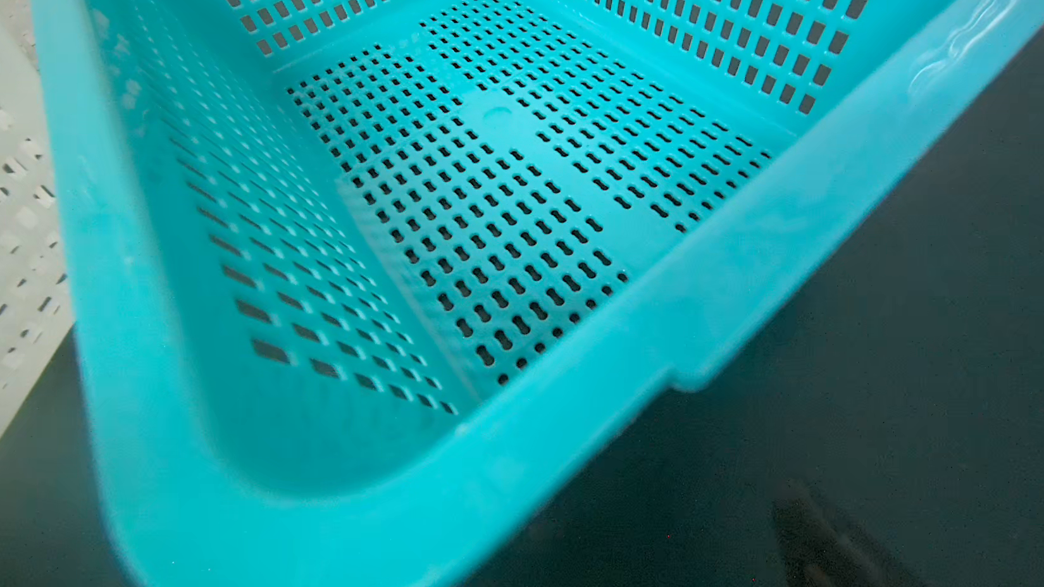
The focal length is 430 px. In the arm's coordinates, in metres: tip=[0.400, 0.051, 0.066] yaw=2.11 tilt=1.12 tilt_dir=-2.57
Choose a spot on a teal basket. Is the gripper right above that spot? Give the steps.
Teal basket: pixel (469, 150)
Where the gripper would land: (570, 538)
Offset right in the picture ≈ -0.054 m
Offset up in the picture ≈ 0.170 m
Picture right, in the arm's axes = (cos(yaw), sin(yaw)) = (cos(2.11), sin(2.11)) = (-0.513, 0.858)
Picture up, in the arm's axes = (-sin(yaw), cos(yaw)) = (-0.858, -0.513)
Move = offset right * picture right + offset up * picture up = -0.054 * (-0.513, 0.858) + 0.170 * (-0.858, -0.513) = (-0.118, -0.134) m
New position = tip + move = (0.400, 0.051) + (-0.118, -0.134) = (0.282, -0.083) m
Distance to move = sqrt((-0.118)^2 + (-0.134)^2) = 0.179 m
Lined up (within 0.02 m)? 0.179 >= 0.02, so no
